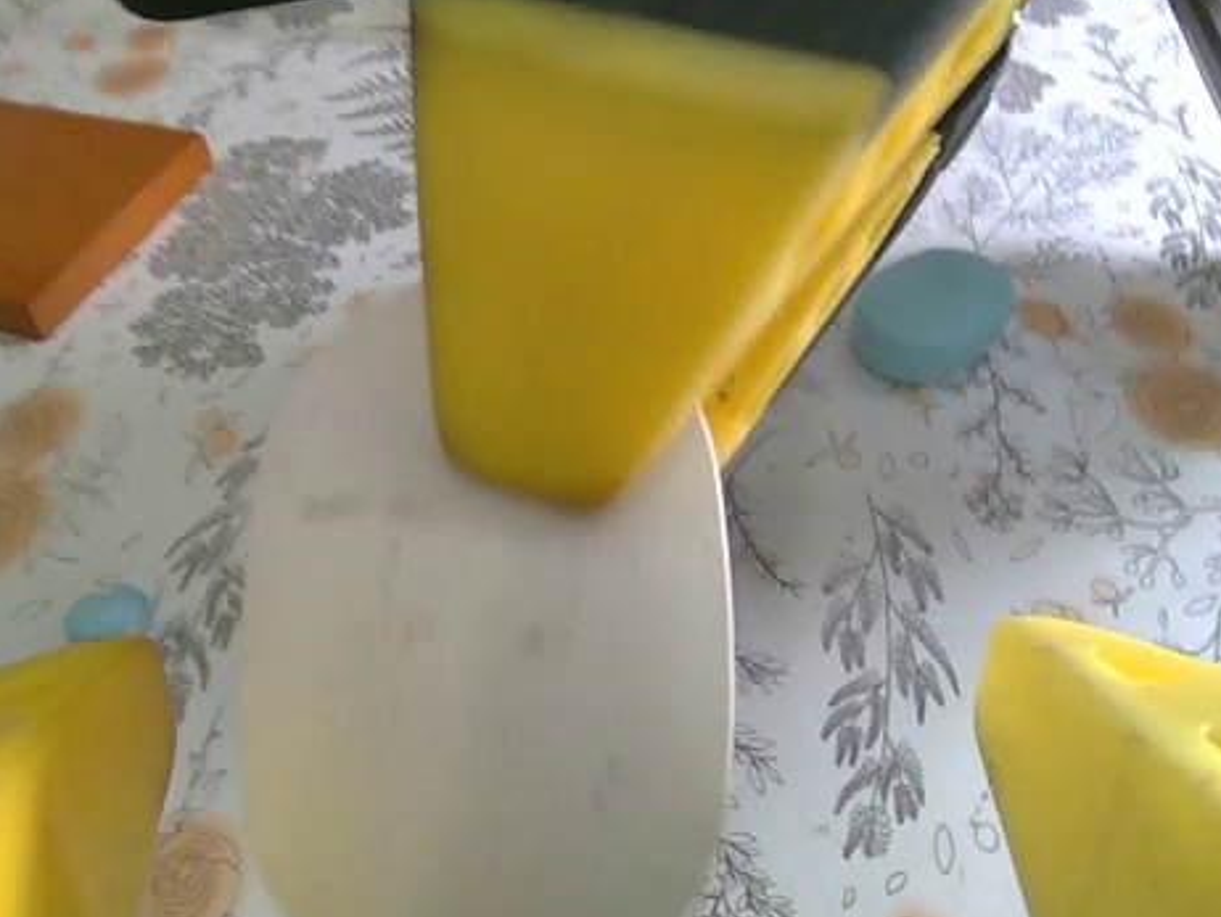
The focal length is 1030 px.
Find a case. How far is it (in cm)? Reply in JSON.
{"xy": [495, 675], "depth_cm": 7.8}
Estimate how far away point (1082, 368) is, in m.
0.359
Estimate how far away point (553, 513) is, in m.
0.080
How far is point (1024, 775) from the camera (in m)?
0.082
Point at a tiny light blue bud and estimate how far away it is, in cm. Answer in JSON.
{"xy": [109, 611], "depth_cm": 28.5}
